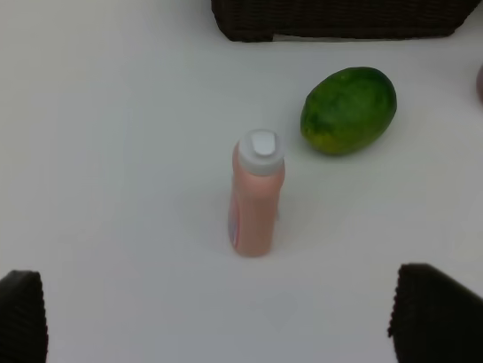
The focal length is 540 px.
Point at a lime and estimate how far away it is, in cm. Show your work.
Location: (348, 110)
Endpoints: (308, 143), (388, 79)
Span in the image = √((388 − 308)² + (143 − 79)²) = 102 px
True span ≈ 7.9 cm
Distance = focal length × true span ÷ span in the image = 540 × 7.9 ÷ 102 = 41.8 cm
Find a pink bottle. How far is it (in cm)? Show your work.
Location: (256, 194)
Endpoints: (231, 191), (279, 194)
Span in the image = √((279 − 231)² + (194 − 191)²) = 48 px
True span ≈ 3.1 cm
Distance = focal length × true span ÷ span in the image = 540 × 3.1 ÷ 48 = 34.9 cm
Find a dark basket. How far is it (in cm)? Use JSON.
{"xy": [341, 8], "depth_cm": 49.9}
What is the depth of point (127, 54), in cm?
53.4
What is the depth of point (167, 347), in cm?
35.8
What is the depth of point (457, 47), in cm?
54.0
